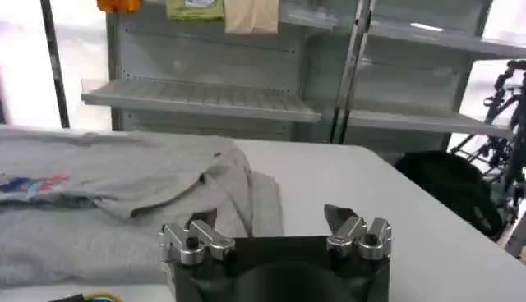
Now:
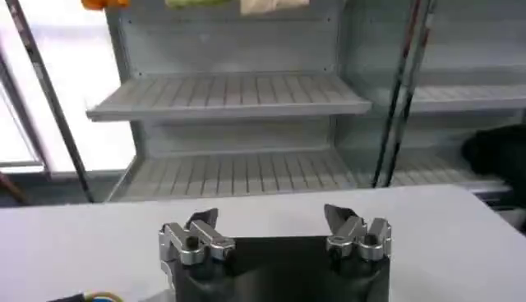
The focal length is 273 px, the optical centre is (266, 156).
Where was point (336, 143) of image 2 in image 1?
hidden
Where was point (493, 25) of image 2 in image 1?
[415, 73]
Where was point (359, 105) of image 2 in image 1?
[312, 115]
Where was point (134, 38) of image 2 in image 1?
[128, 44]
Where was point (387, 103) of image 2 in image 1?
[331, 117]
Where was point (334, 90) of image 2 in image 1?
[293, 105]
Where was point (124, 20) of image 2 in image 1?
[121, 28]
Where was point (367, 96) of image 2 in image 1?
[318, 111]
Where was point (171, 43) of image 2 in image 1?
[160, 52]
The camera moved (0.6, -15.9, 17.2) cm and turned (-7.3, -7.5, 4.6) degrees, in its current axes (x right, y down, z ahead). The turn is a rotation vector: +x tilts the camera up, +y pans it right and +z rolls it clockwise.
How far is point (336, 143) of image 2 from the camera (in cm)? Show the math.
In image 1: hidden, so can't triangulate
Depth ≈ 128.9 cm
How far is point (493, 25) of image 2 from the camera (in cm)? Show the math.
In image 1: (415, 73)
Lens distortion: small
With the camera's turn undone = (415, 73) rotated by (7.3, 7.5, -4.6) degrees = (465, 9)
Parallax in x = 465 - 493 = -28 px
Pixels from centre = 465 - 266 = 199 px
Depth = (focal length × move right - pixels from centre × move ahead) / parallax = (273 × 0.6 - 199 × 17.2) / (-28) = (163.8 - 3422.8) / (-28) = -3259 / (-28) = 116.4 cm
